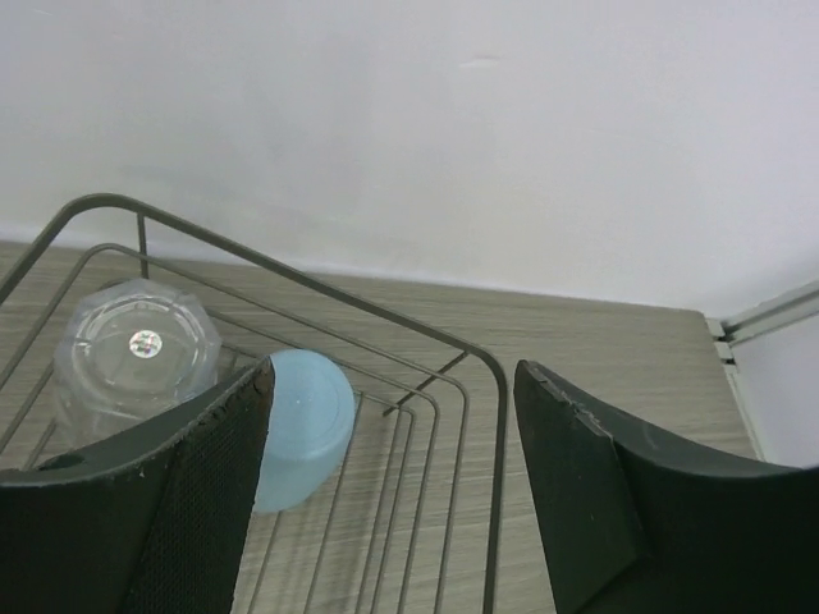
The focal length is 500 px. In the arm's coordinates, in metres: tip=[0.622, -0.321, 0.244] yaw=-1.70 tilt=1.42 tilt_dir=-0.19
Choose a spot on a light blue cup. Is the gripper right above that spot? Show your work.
Light blue cup: pixel (314, 402)
Spot straight below the gripper: (320, 445)
Offset right in the image ≈ -0.005 m
Offset up in the image ≈ 0.018 m
Image right, in the arm's axes = (cos(yaw), sin(yaw)) = (cos(-1.70), sin(-1.70)) = (-0.129, -0.992)
Image up, in the arm's axes = (-sin(yaw), cos(yaw)) = (0.992, -0.129)
Move = offset right * image right + offset up * image up = -0.005 * (-0.129, -0.992) + 0.018 * (0.992, -0.129) = (0.019, 0.003) m
Target = tip + move = (0.622, -0.321) + (0.019, 0.003) = (0.641, -0.318) m
Distance to move = sqrt(0.019^2 + 0.003^2) = 0.019 m
Lined up (within 0.02 m)? 0.019 < 0.02, so yes
